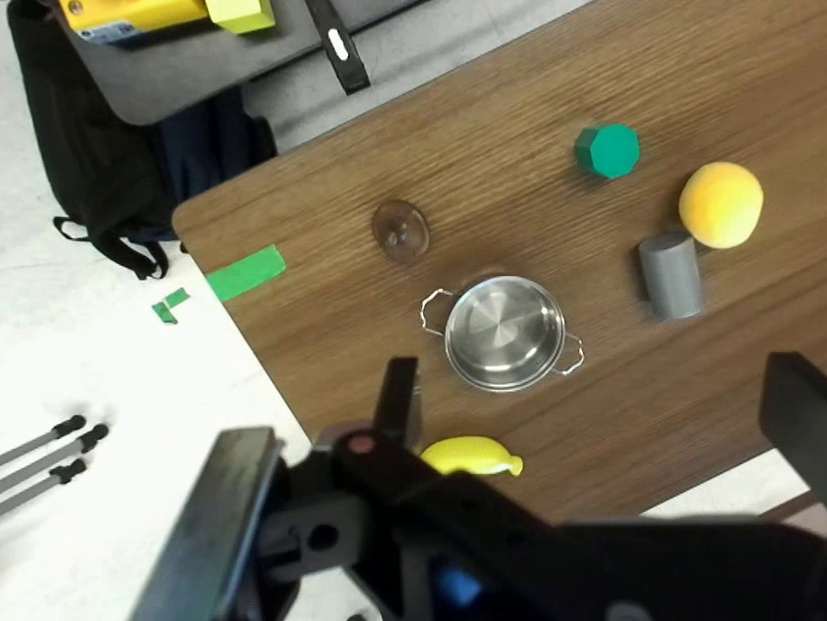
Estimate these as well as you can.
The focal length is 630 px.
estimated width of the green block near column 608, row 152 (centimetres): 4.8
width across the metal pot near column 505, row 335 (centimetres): 10.1
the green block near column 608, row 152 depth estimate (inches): 18.5
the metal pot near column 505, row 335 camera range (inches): 21.3
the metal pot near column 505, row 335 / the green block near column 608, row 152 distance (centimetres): 17.3
